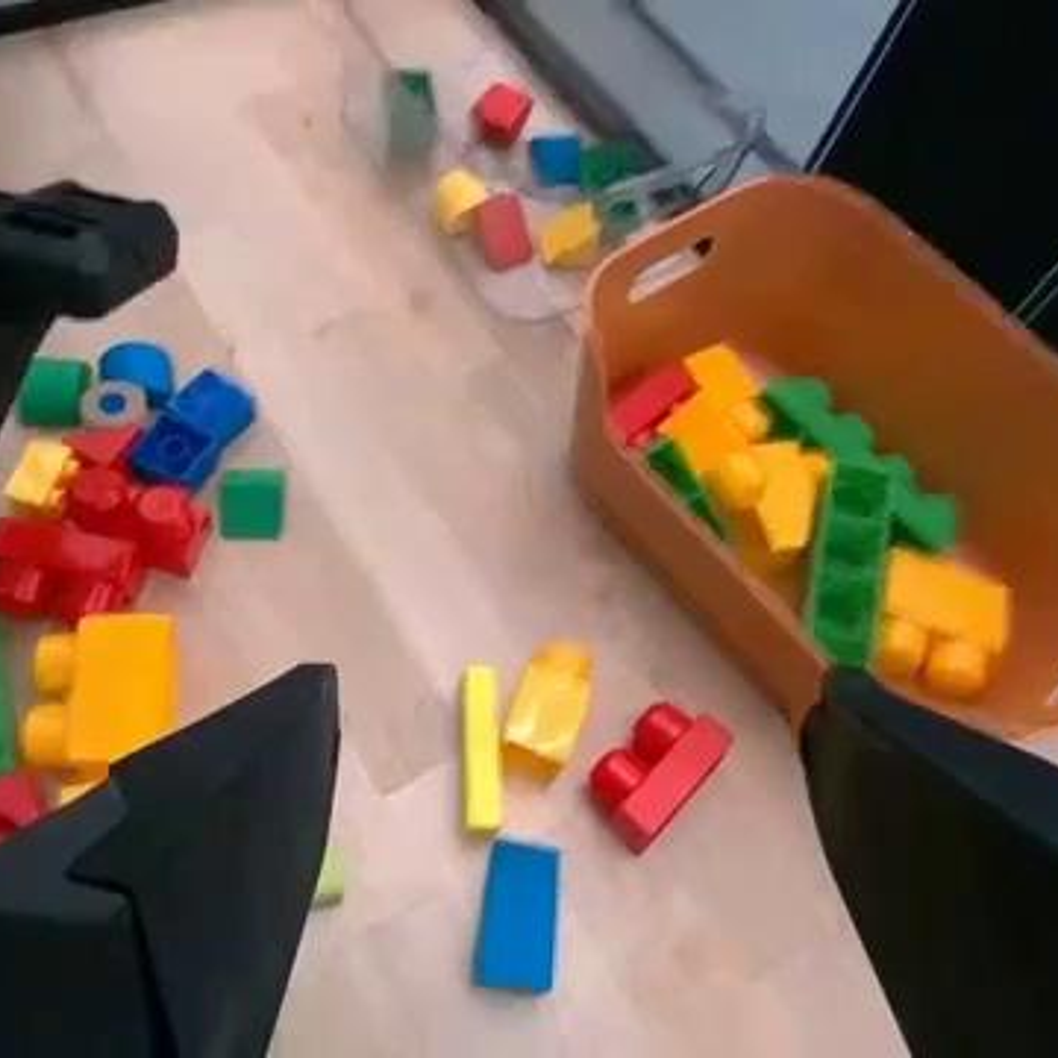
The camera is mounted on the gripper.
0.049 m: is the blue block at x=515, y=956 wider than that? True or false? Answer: False.
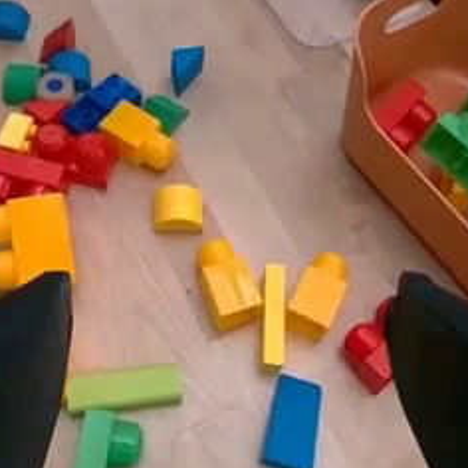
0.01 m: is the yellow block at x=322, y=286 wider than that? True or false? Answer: True.
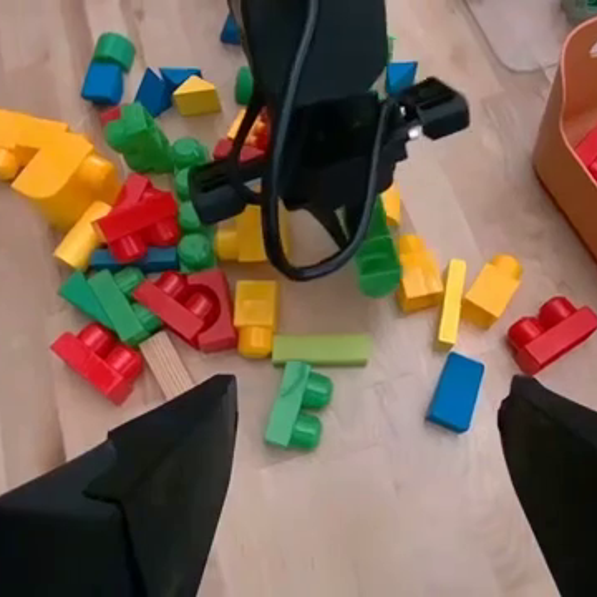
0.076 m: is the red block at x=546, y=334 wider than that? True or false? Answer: False.
